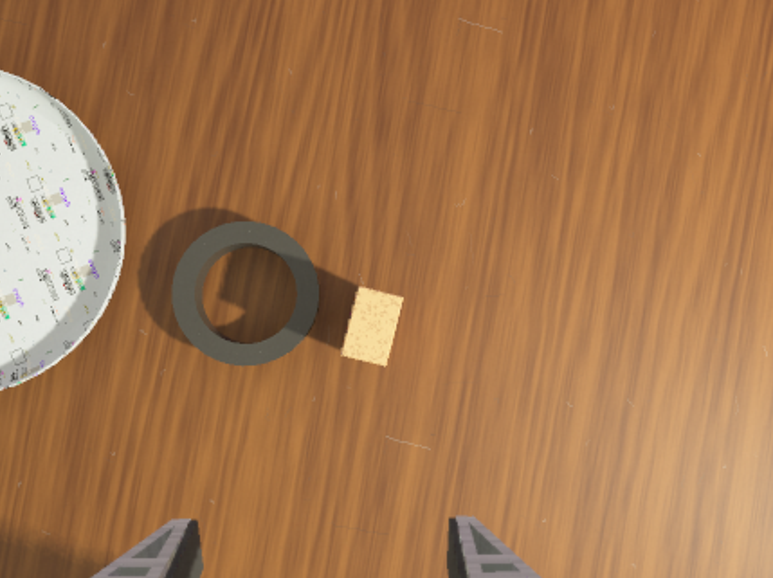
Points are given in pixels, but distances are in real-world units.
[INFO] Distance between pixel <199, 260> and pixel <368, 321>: 14.2 cm
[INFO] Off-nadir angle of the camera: 6°
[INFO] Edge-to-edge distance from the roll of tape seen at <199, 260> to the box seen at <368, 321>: 2.5 cm
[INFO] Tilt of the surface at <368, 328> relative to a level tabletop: 0°
